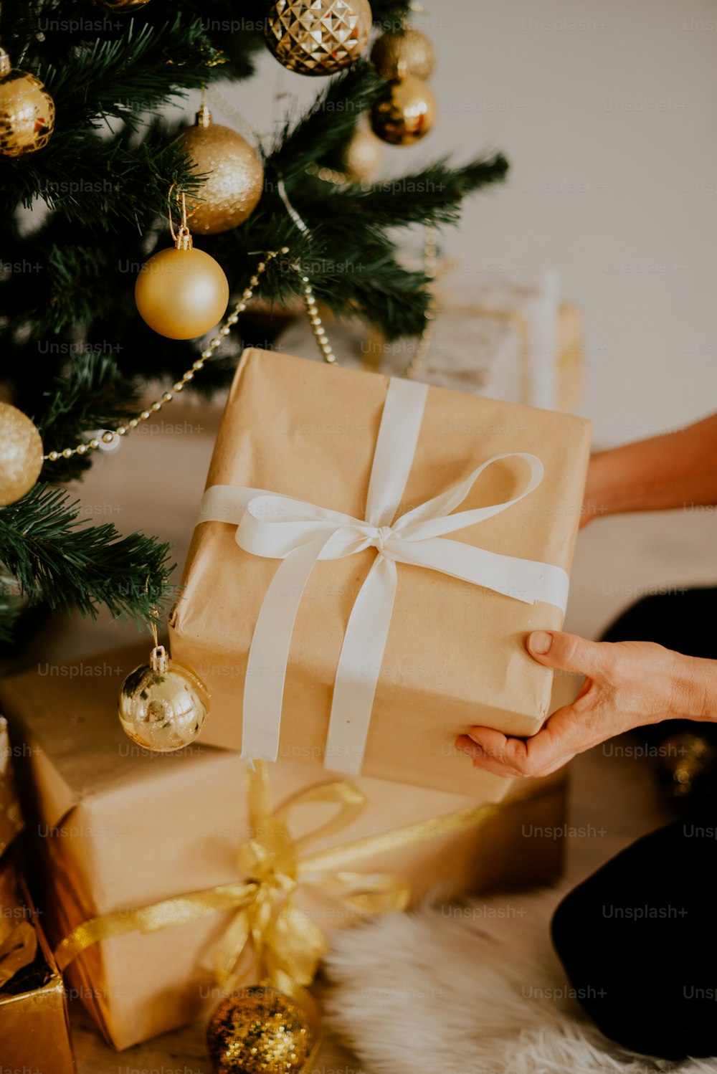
<question>how far the stacked gift box at (475, 340) from point (193, 766)
Report lengths in centimetres. Round it.</question>
<answer>63</answer>
<question>how far the gold ribbon at (278, 886) from the wrapped gift box at (431, 608)
Report lengths in centimetres. Round it.</question>
<answer>27</answer>
<question>how far the white ribbon at (379, 588) from the gold bead garland at (209, 353)
Report lengths in centimetres. Round it.</question>
<answer>21</answer>
<question>how far the glitter gold bauble at (222, 176) from point (639, 804)
Report lengths in centimetres. Round it.</question>
<answer>70</answer>
